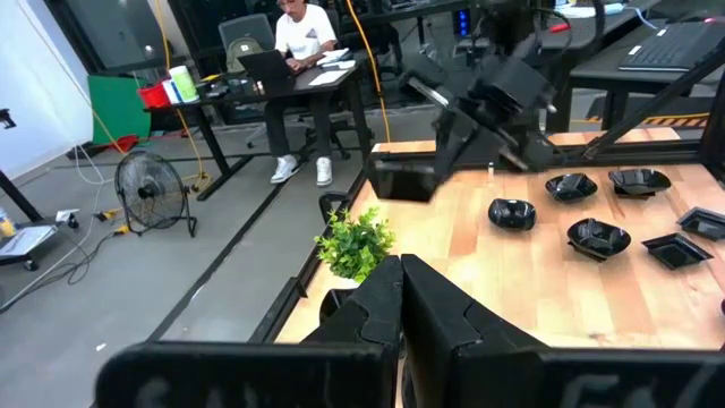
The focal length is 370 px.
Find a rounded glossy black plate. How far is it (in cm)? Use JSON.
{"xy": [570, 187], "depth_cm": 70.3}
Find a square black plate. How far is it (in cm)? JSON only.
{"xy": [675, 251], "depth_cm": 55.8}
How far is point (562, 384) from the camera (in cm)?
3.5
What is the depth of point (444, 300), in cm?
7.4
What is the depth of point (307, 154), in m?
2.93
